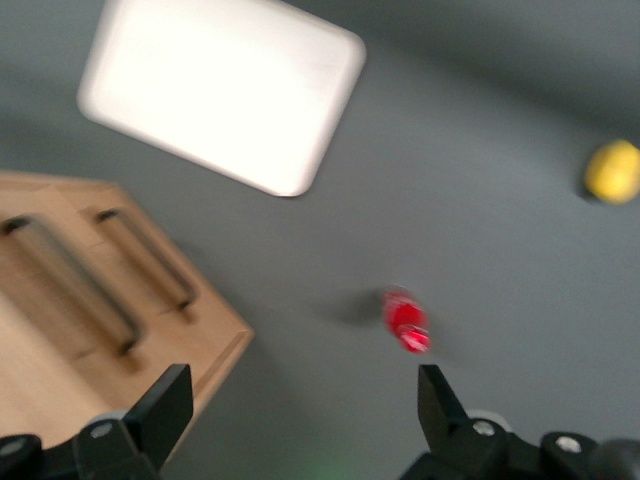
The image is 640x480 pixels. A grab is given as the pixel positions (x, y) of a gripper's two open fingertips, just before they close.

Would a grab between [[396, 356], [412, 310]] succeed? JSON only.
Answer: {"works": true}

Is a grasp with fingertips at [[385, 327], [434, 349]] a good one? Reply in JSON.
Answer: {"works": true}

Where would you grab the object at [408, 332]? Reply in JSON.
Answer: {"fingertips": [[388, 347], [434, 321]]}

